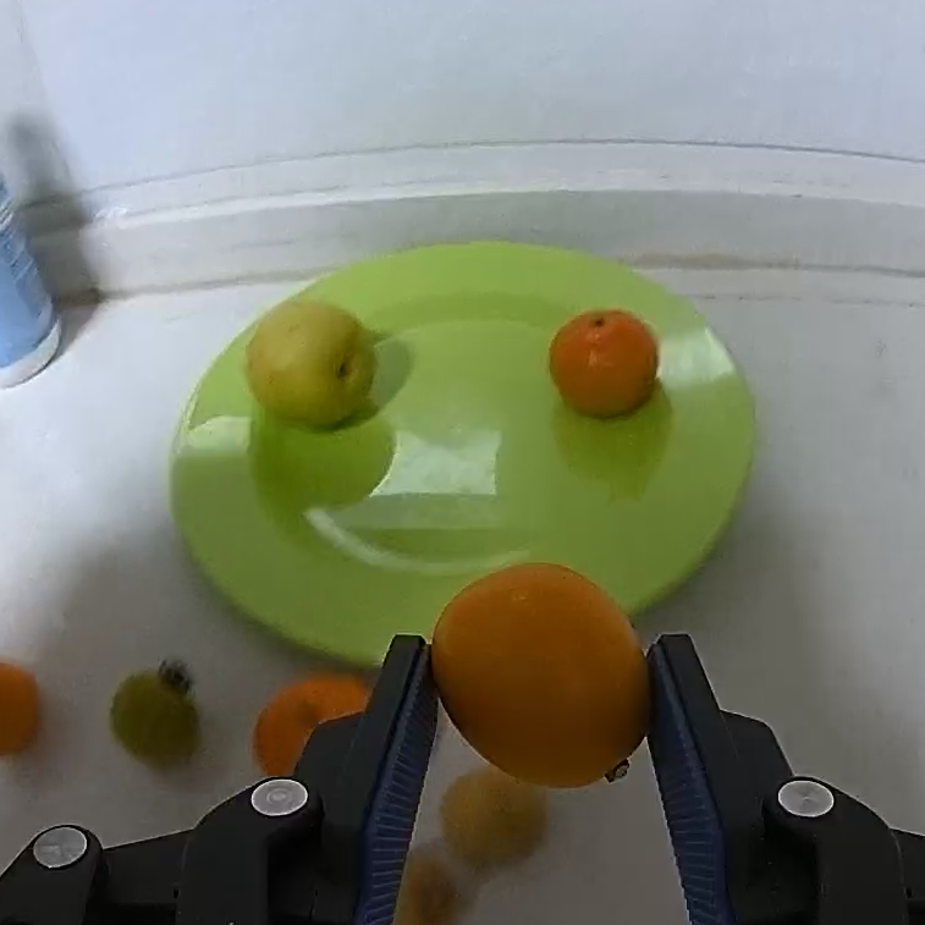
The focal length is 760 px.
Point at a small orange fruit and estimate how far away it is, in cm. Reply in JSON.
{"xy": [539, 662], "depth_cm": 10.6}
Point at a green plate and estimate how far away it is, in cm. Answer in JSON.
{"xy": [342, 537], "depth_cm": 25.6}
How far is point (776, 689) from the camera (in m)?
0.219
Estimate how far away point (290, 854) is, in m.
0.072
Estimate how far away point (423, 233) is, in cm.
36.7
